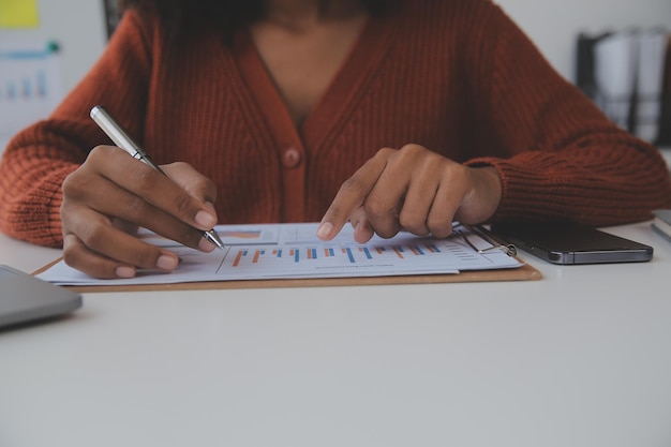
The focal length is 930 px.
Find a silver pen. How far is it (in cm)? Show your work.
Position in the image: (136, 153)
Edge pixels: (93, 107), (223, 248)
Size in pixels = sqrt((223 - 93)**2 + (248 - 107)**2) = 192 px
Physical size ~ 12.4 cm
Distance from the camera = focal length * physical size / size in pixels = 930 * 12.4 / 192 = 60.1 cm
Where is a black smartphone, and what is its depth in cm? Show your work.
Position in the image: (572, 243)
Edge pixels: (491, 228), (652, 254)
Size in pixels = sqrt((652 - 491)**2 + (254 - 228)**2) = 163 px
Physical size ~ 10.4 cm
Distance from the camera = focal length * physical size / size in pixels = 930 * 10.4 / 163 = 59.3 cm
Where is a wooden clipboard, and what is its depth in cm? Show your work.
Position in the image: (359, 280)
Edge pixels: (38, 271), (539, 276)
Size in pixels = sqrt((539 - 38)**2 + (276 - 271)**2) = 501 px
Physical size ~ 28.9 cm
Distance from the camera = focal length * physical size / size in pixels = 930 * 28.9 / 501 = 53.6 cm
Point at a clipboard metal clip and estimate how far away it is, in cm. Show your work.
Position in the image: (487, 239)
Edge pixels: (457, 229), (517, 253)
Size in pixels = sqrt((517 - 457)**2 + (253 - 229)**2) = 65 px
Physical size ~ 4.2 cm
Distance from the camera = focal length * physical size / size in pixels = 930 * 4.2 / 65 = 60.1 cm
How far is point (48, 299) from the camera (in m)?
0.478
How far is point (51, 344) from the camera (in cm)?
45.3
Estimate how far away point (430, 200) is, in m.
0.596
